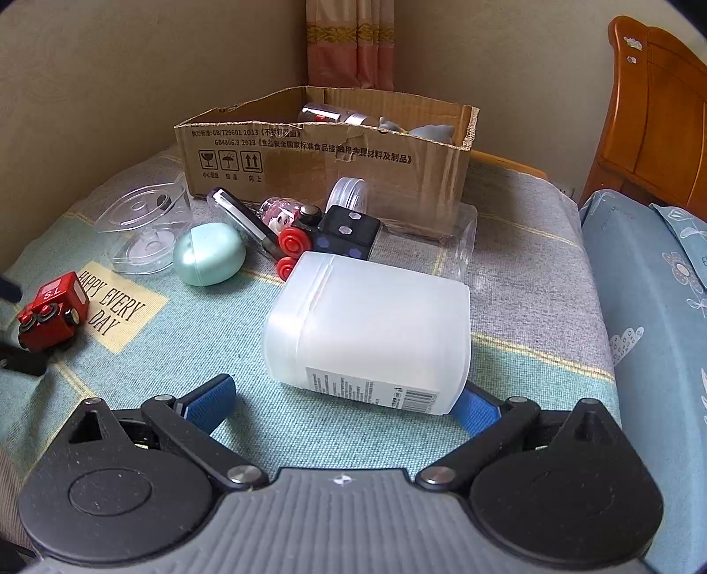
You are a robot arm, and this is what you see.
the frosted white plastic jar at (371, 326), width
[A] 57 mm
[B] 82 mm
[B]
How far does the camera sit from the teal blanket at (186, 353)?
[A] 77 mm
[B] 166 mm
[B]
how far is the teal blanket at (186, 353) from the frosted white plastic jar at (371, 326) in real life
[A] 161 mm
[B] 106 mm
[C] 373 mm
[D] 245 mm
[B]
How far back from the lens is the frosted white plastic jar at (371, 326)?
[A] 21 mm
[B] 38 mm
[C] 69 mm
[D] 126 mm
[D]
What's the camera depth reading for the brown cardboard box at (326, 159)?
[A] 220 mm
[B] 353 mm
[A]
